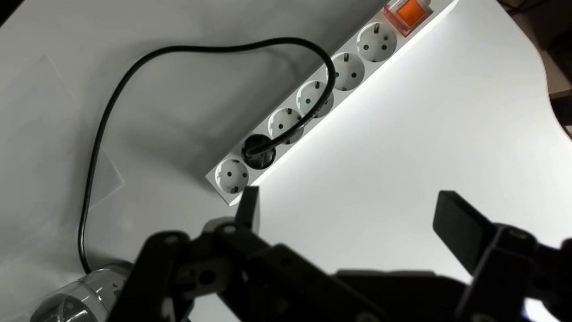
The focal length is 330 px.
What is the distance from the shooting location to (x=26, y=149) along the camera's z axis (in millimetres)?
465

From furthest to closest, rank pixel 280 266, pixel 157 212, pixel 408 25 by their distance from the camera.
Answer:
pixel 157 212, pixel 408 25, pixel 280 266

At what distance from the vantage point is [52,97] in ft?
1.485

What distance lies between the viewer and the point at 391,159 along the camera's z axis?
378 millimetres

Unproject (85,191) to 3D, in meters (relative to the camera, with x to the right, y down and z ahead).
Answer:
(-0.276, 0.040, 0.448)

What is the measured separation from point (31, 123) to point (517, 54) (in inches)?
24.27

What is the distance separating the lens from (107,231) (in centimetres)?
45.2

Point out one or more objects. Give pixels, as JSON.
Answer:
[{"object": "black cable", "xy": [94, 156]}]

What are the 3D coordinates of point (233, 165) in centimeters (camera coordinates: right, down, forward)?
(-6.1, 0.3, 37.5)

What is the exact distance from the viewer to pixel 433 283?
3.67 inches

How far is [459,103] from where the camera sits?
36.1 cm

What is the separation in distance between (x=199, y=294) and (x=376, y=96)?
0.317 meters

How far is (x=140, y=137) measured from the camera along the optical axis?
43.3 cm

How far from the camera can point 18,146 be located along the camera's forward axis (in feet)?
1.533

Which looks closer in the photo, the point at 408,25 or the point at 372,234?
the point at 408,25

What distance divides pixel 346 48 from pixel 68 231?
1.461ft

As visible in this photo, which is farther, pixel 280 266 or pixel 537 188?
pixel 537 188

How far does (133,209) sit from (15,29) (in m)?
0.301
